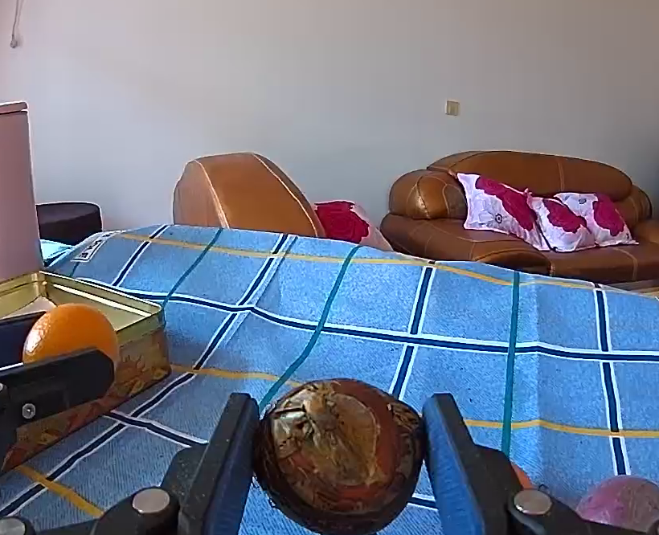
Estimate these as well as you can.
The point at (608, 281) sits 224 cm from the camera.
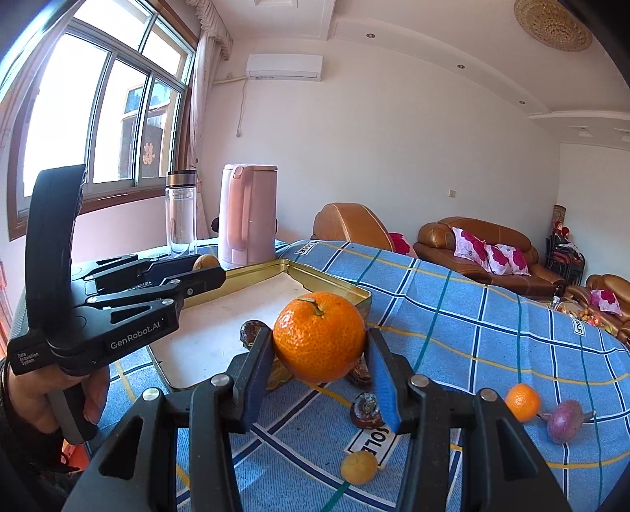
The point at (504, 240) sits 235 cm from the camera.
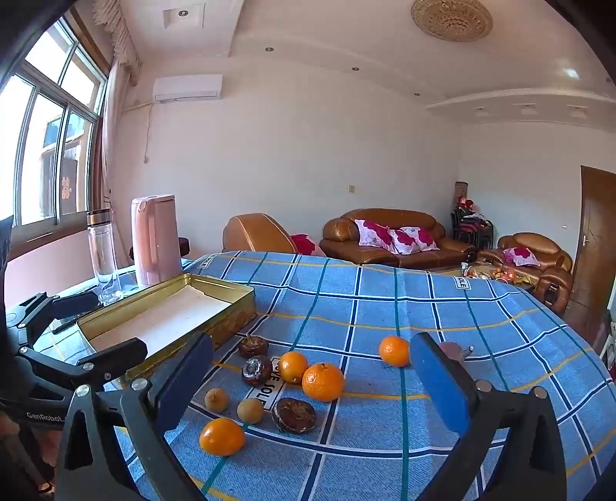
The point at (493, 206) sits 310 cm from the camera.
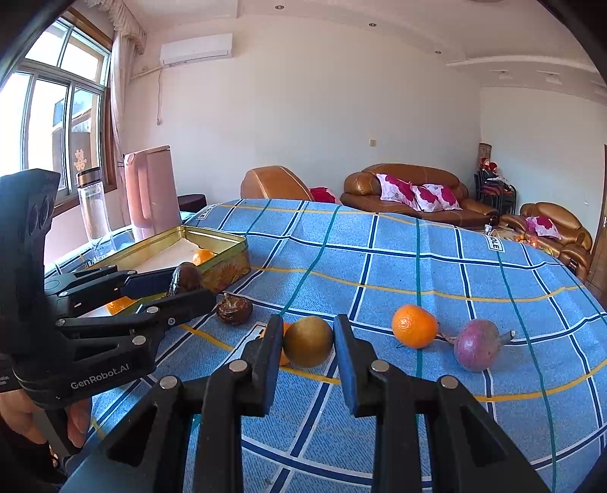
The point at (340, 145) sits 250 cm from the camera.
